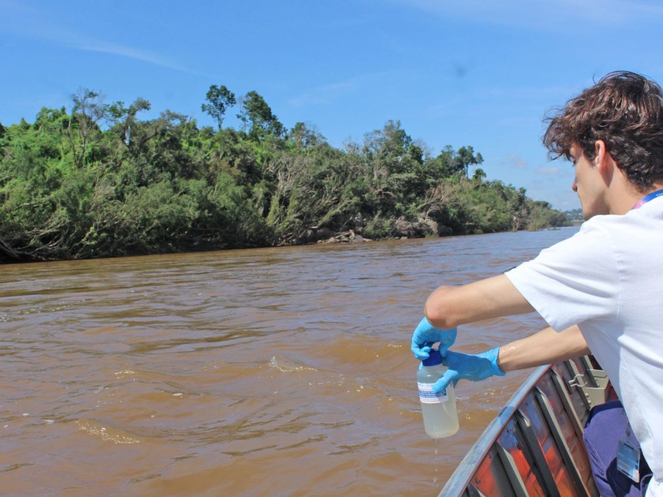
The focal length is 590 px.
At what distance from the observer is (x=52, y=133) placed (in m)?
32.4

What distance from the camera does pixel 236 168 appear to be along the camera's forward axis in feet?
114

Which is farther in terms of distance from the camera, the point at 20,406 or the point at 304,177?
the point at 304,177

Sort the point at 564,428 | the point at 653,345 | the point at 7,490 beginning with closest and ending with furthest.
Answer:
the point at 653,345, the point at 564,428, the point at 7,490

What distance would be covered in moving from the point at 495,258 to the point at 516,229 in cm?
5106

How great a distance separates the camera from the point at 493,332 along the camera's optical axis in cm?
685

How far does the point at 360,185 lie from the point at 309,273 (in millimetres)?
26217

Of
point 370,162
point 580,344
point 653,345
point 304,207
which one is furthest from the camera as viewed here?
point 370,162

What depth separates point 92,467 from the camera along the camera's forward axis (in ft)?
11.5

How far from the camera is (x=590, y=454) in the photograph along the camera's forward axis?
81.2 inches

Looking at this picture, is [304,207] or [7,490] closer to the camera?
[7,490]

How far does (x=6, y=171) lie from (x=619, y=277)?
2386cm

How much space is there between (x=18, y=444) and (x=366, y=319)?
184 inches

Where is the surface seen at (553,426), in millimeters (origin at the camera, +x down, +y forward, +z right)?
(751, 2514, 934)

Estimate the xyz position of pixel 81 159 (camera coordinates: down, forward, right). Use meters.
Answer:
(-4.40, 29.37, -12.45)

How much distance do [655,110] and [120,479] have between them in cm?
320

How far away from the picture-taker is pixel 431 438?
151 inches

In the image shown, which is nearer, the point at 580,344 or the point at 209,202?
the point at 580,344

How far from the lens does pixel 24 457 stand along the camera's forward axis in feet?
11.9

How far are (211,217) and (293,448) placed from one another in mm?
26787

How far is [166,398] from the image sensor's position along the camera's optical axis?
4649 mm

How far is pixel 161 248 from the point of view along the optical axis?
89.8ft

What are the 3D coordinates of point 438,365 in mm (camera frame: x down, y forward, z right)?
(409, 2087, 376)
